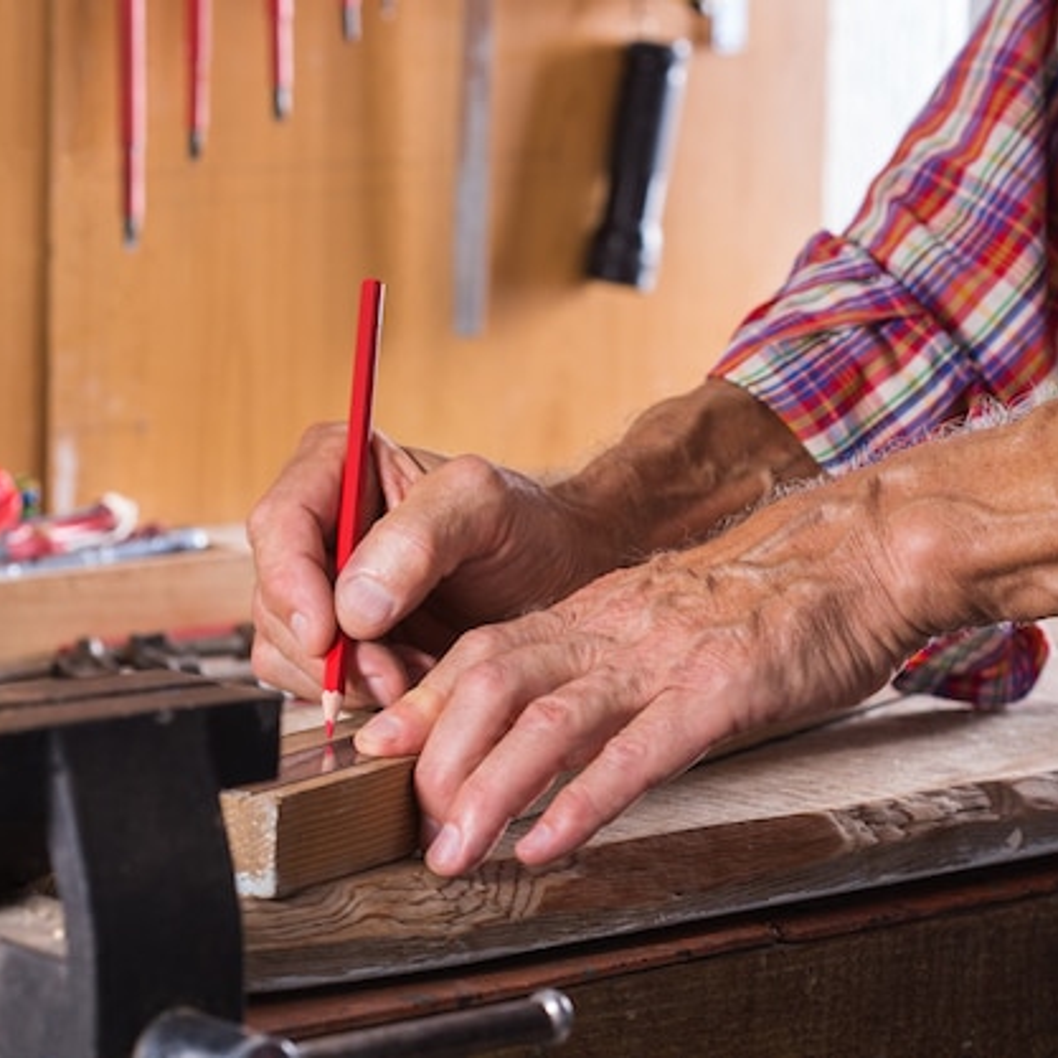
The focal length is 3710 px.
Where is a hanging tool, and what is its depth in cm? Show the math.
Pixel: (640, 163)
Opposite edges: (620, 282), (660, 44)
Span in the image = sqrt((660 - 620)^2 + (282 - 44)^2) = 241 px
Real span ≈ 16.6 cm
Distance = focal length * real span / span in the image = 3710 * 16.6 / 241 = 255.5 cm
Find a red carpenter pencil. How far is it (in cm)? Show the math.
Pixel: (353, 483)
Opposite edges: (328, 737), (374, 280)
Span in the image = sqrt((374 - 328)^2 + (737 - 280)^2) = 459 px
Real span ≈ 16.4 cm
Distance = focal length * real span / span in the image = 3710 * 16.4 / 459 = 132.6 cm
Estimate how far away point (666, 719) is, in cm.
122.1
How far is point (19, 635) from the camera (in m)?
1.89
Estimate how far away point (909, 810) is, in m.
1.29
